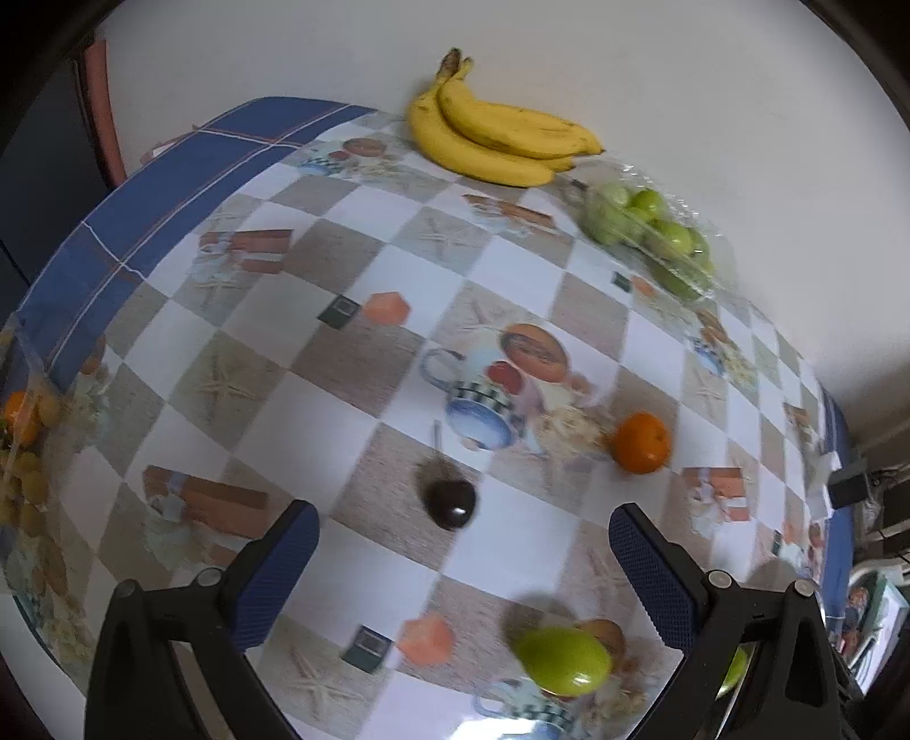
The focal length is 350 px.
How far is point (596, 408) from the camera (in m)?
0.230
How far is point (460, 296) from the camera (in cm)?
24.0
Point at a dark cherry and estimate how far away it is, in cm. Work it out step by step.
Location: (450, 502)
Endpoints: (424, 506), (475, 504)
Size in pixels = sqrt((475 - 424)^2 + (506 - 504)^2) = 51 px
Actual size: about 2.6 cm
Depth = focal length * actual size / size in pixels = 350 * 2.6 / 51 = 17.8 cm
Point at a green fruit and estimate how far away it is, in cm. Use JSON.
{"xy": [567, 661], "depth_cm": 13.3}
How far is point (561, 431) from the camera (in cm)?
21.8
